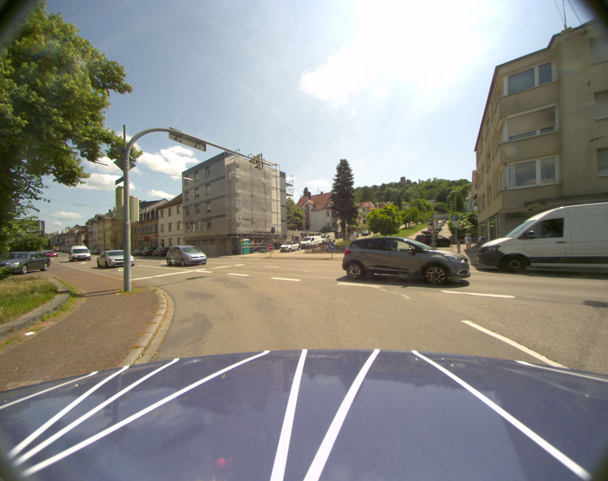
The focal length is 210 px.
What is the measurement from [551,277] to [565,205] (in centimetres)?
616

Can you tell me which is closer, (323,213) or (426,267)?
(426,267)

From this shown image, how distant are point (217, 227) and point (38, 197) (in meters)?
23.1

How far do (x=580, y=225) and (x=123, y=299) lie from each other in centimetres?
1688

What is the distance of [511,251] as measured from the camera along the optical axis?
8771 mm

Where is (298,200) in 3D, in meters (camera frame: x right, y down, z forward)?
(-1.99, -13.22, 67.17)

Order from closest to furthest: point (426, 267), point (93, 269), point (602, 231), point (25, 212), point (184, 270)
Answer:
1. point (426, 267)
2. point (602, 231)
3. point (25, 212)
4. point (184, 270)
5. point (93, 269)

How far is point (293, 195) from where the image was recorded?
42.7m

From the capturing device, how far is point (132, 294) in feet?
23.2

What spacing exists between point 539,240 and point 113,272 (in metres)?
24.0

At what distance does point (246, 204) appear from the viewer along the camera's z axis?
98.4ft

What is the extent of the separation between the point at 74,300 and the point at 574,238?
1663 cm

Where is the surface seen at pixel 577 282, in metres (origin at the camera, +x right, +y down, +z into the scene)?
(8.64, 1.27, 6.79)

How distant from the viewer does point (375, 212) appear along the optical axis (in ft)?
124

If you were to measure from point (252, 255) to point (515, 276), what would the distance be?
24.7 meters

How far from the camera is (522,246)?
8383 millimetres

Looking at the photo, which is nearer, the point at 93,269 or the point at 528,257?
the point at 528,257

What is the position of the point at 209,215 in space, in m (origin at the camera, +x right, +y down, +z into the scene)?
(-14.71, -4.23, 32.97)

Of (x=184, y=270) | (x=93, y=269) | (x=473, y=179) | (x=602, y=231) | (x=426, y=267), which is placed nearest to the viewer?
(x=426, y=267)

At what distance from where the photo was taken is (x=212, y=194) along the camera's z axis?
3236cm

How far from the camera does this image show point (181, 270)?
14.5 meters

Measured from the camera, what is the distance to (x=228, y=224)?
97.8 feet

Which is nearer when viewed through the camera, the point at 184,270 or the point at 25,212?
the point at 25,212
